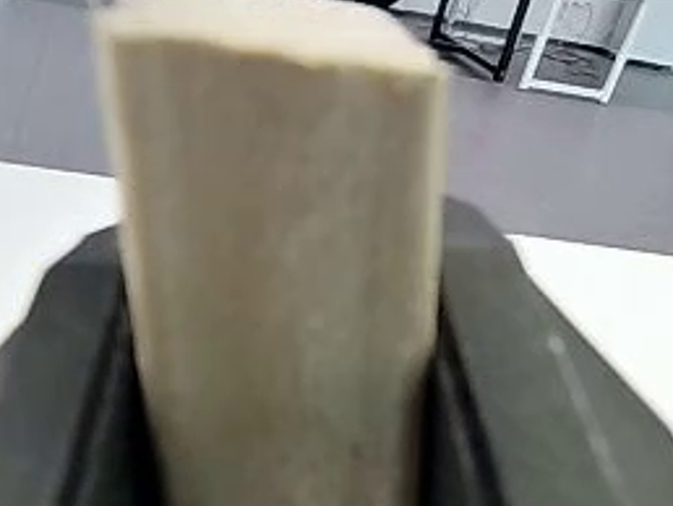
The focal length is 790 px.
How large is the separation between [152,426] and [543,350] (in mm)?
32

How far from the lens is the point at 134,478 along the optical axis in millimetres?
66

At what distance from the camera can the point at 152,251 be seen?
0.195ft

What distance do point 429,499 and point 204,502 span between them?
1.9 cm

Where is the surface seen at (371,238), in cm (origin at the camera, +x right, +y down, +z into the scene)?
(0.3, -0.1, 6.1)

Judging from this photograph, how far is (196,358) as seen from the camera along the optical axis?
0.06 metres

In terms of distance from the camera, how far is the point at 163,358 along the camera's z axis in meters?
0.06

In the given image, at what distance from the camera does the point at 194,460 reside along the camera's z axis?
0.221 feet

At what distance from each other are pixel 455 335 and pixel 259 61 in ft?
0.09

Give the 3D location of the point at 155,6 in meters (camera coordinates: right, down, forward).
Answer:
(-0.013, -0.018, 0.055)

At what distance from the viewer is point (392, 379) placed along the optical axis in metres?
0.07

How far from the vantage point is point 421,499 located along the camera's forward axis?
0.07 metres

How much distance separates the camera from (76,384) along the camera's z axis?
2.33 inches

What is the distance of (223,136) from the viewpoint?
0.185ft

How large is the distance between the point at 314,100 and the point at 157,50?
0.038 feet

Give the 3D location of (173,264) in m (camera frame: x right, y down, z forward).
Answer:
(-0.013, 0.001, 0.060)
